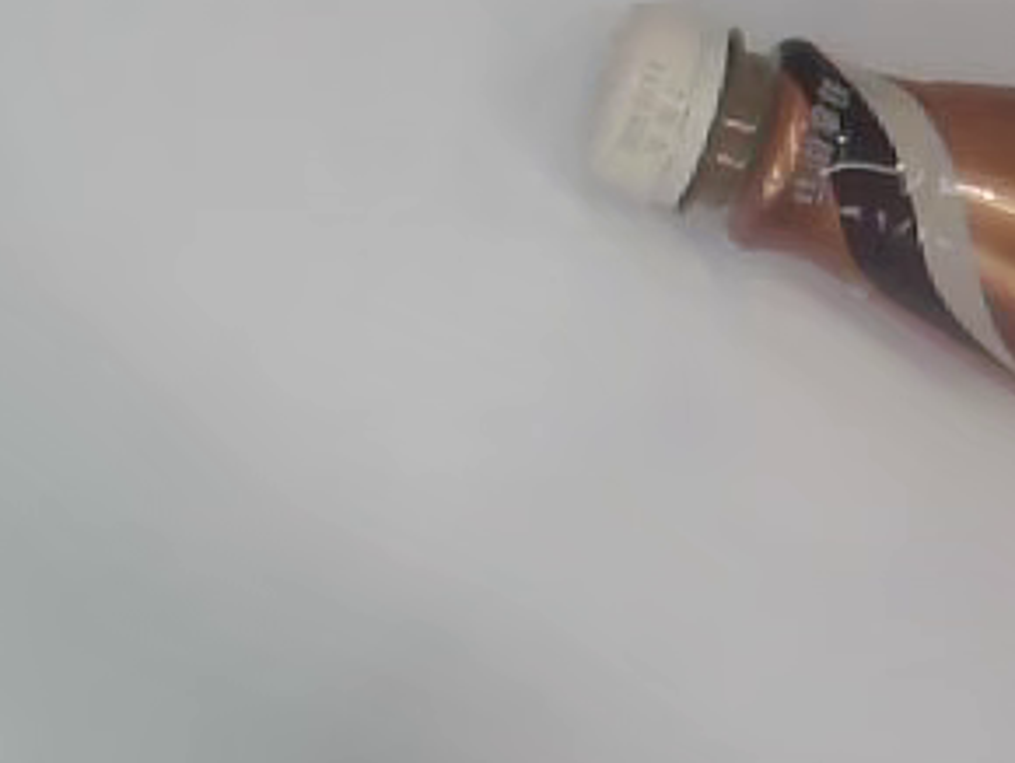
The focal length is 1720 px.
**Question:** Is the white cap at pixel column 666, row 64 slimmer than 8 millimeters?
**Answer:** nope

**Question:** which direction does the white cap at pixel column 666, row 64 have to move sideways to be centered in the pic?
**Answer:** left

